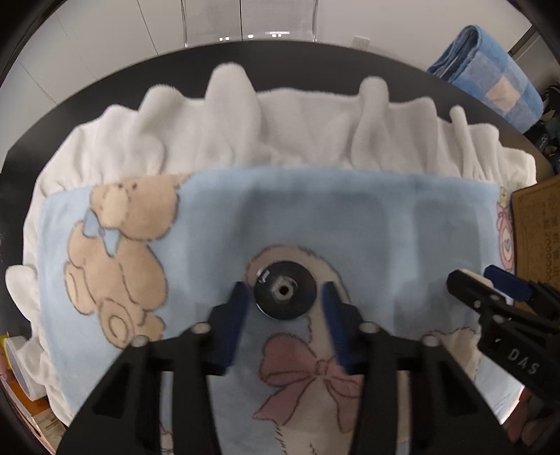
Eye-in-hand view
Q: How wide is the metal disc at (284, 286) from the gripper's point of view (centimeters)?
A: 3.6 cm
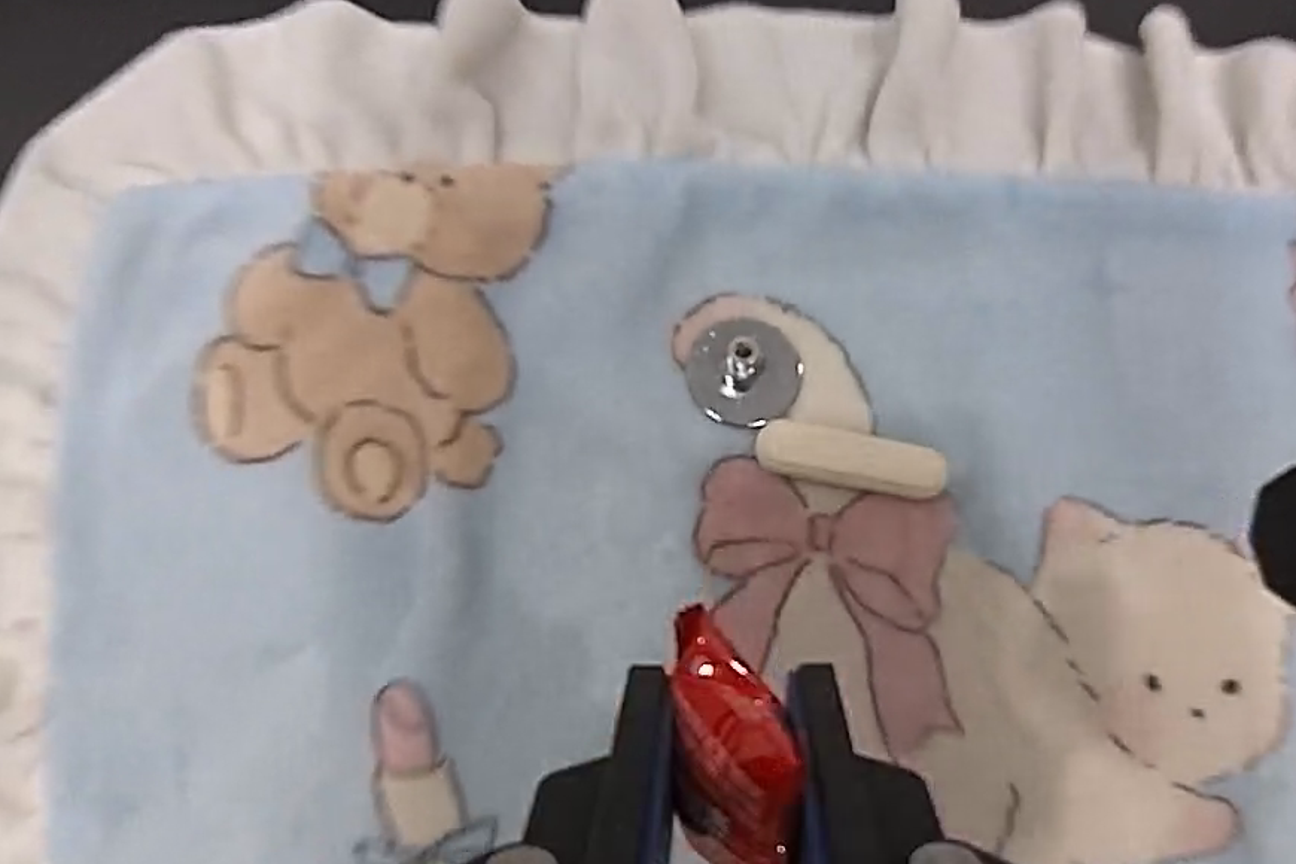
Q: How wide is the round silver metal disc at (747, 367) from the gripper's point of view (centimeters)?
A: 3.9 cm
